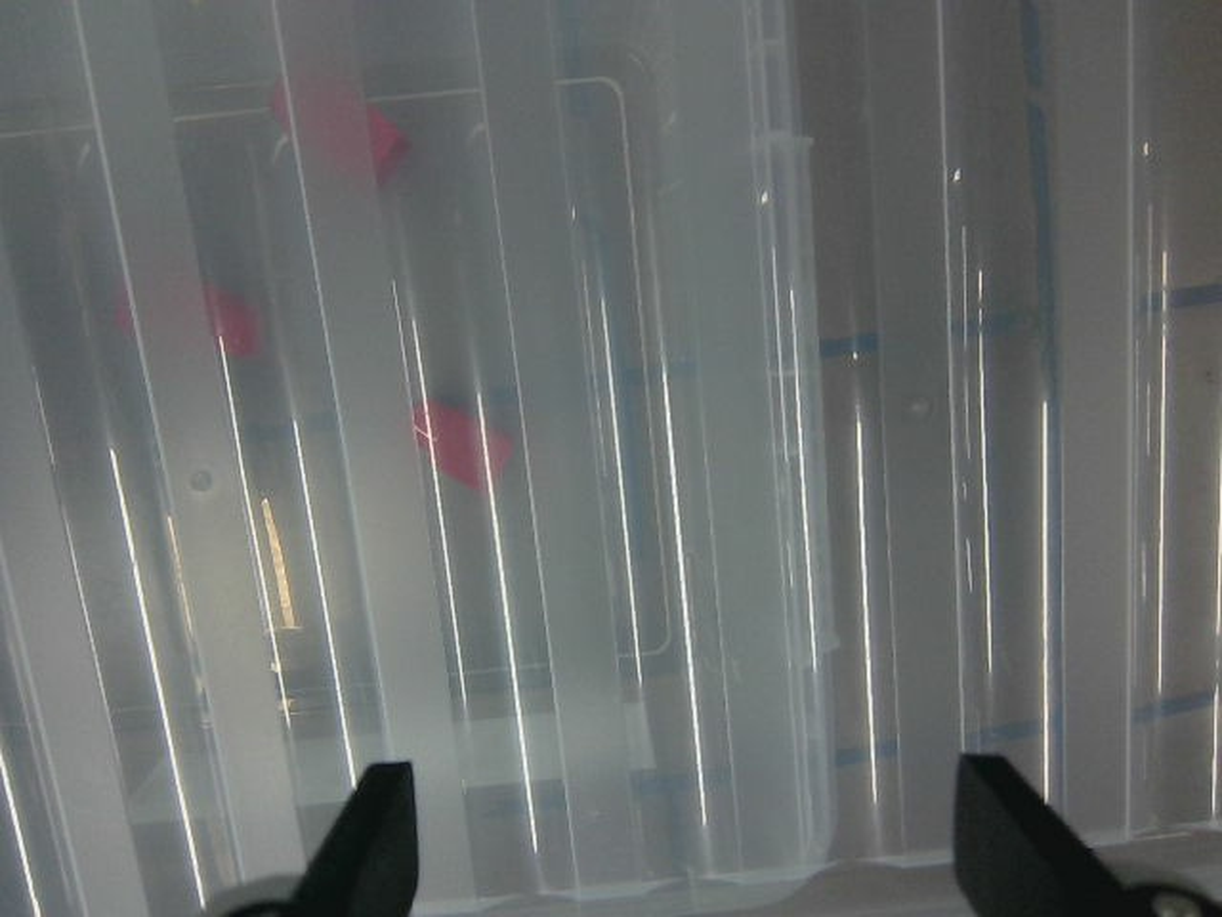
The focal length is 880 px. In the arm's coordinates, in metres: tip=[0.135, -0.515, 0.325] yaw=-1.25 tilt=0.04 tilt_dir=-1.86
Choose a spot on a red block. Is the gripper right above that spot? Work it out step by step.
Red block: at (447, 434)
Where the gripper would land: (618, 495)
Offset right in the image ≈ -0.090 m
Offset up in the image ≈ 0.036 m
Image right, in the arm's axes = (cos(yaw), sin(yaw)) = (cos(-1.25), sin(-1.25)) = (0.315, -0.949)
Image up, in the arm's axes = (-sin(yaw), cos(yaw)) = (0.949, 0.315)
Move = offset right × image right + offset up × image up = -0.090 × (0.315, -0.949) + 0.036 × (0.949, 0.315) = (0.006, 0.097) m
Target = tip + move = (0.135, -0.515) + (0.006, 0.097) = (0.141, -0.418) m
Distance to move = √(0.006² + 0.097²) = 0.097 m
Lined up (within 0.02 m)? 0.097 ≥ 0.02, so no
